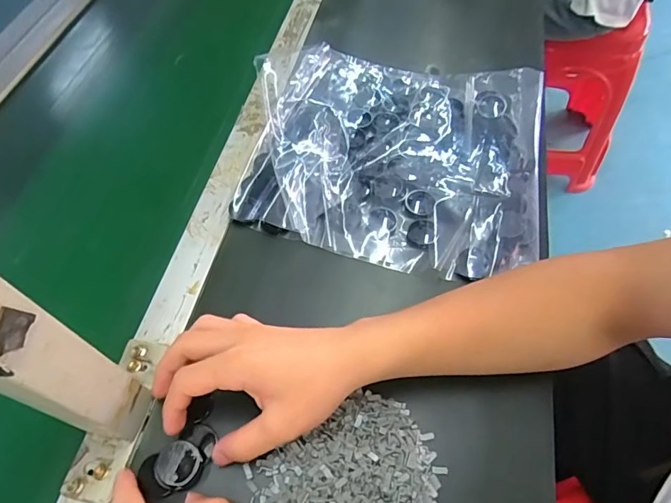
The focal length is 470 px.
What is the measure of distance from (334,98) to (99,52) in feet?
4.917

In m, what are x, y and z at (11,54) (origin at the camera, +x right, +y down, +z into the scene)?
(-0.774, -0.469, 1.127)

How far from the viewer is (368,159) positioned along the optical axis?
492mm

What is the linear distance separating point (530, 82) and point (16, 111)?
1.792 metres

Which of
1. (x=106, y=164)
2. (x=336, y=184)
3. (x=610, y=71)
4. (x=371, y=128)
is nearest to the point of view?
(x=336, y=184)

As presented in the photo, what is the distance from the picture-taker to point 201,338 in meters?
0.343

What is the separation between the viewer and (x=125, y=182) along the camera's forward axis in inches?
82.75

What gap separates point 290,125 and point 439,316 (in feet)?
0.902

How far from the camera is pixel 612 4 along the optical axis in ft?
3.015

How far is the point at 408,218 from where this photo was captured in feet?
1.494

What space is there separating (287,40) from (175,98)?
4.759 ft

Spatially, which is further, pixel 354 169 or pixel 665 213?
pixel 665 213

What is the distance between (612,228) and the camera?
1.248 metres

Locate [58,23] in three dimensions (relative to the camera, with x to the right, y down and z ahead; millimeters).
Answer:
(-715, -590, 1220)

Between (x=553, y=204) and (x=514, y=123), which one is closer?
(x=514, y=123)

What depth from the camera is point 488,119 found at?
0.505 m

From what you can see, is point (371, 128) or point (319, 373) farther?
point (371, 128)

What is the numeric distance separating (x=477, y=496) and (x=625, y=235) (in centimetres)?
116.9

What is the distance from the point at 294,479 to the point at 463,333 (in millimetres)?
160

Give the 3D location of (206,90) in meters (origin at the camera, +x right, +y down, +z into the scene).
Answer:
(-0.519, -0.651, 1.900)

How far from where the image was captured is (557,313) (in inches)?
12.83

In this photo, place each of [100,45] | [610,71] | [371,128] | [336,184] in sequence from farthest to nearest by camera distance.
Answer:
[100,45]
[610,71]
[371,128]
[336,184]

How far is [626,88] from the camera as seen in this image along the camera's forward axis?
1099mm
